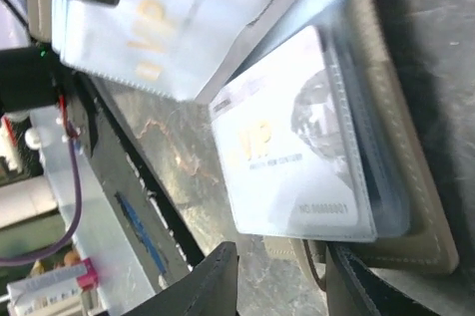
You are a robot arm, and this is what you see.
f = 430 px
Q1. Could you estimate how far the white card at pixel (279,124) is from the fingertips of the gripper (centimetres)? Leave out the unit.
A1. 4.3

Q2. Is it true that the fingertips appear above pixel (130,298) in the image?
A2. yes

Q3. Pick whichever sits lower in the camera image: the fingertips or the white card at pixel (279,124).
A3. the fingertips

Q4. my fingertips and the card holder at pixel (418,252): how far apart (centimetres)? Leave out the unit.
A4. 4.8

